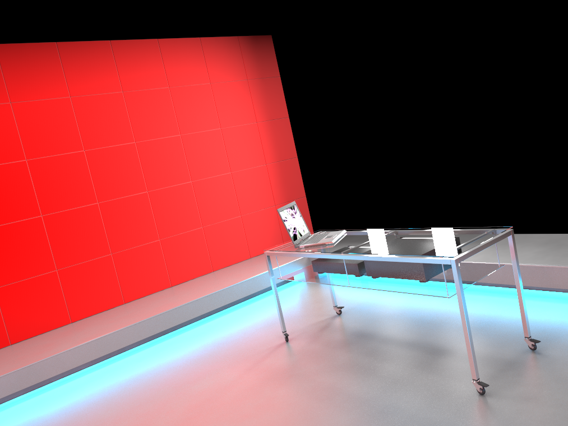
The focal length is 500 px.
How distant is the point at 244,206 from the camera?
5.66 m

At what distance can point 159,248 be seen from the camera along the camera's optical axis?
502 cm

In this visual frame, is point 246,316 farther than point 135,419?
Yes

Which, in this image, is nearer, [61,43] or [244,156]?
[61,43]

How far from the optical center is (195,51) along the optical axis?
5361mm

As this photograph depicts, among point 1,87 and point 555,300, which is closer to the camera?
point 555,300

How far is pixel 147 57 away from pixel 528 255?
393 cm

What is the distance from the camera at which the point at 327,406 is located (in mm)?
2586

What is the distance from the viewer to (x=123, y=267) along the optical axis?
4790 mm

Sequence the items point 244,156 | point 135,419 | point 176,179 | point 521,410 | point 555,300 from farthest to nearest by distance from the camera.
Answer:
point 244,156 > point 176,179 > point 555,300 > point 135,419 > point 521,410

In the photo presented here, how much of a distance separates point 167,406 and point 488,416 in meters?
1.80

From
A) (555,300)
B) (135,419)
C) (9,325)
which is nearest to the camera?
(135,419)

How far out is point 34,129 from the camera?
14.3 feet

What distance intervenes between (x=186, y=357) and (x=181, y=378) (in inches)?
14.4

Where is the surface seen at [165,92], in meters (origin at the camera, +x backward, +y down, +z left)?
(-5.12, -1.25, 1.23)

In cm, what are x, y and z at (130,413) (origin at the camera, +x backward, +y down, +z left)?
(-299, 121, 92)

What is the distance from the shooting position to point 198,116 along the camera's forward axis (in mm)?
5343

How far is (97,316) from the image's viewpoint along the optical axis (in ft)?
14.8

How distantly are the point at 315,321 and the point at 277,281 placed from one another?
108 cm

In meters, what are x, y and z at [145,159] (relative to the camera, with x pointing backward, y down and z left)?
(-4.97, -0.53, 1.38)

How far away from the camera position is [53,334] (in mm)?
4243

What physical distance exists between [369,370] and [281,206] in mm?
3290

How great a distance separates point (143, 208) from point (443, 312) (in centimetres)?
300
